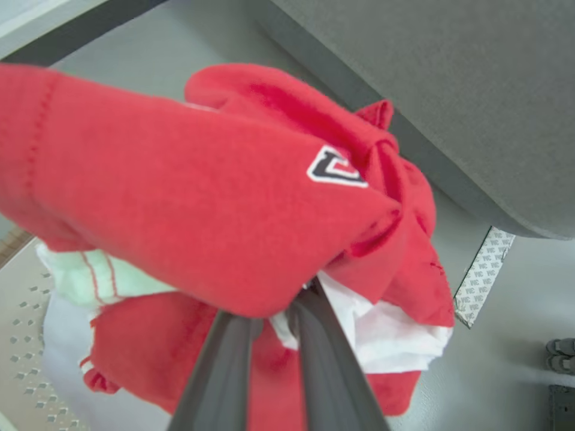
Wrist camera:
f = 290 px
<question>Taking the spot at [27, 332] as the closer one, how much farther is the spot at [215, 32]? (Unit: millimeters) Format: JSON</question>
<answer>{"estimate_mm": 264}</answer>
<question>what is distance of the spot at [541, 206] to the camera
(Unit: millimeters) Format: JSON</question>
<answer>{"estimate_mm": 313}</answer>
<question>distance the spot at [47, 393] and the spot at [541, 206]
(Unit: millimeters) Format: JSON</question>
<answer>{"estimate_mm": 484}</answer>
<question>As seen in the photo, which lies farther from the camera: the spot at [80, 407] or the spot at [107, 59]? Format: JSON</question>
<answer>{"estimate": "spot at [107, 59]"}</answer>
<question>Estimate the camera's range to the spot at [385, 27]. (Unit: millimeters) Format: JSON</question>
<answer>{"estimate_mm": 290}</answer>
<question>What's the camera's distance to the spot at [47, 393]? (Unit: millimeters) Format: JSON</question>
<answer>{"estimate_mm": 193}</answer>
